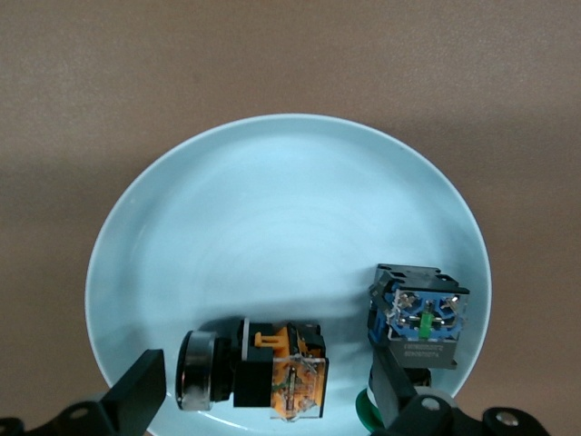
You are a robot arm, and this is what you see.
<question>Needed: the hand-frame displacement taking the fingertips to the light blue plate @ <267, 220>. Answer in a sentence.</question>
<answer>Your fingertips get to the light blue plate @ <267, 220> if you move the hand 0.002 meters to the left, 0.062 meters up and 0.010 meters forward.</answer>
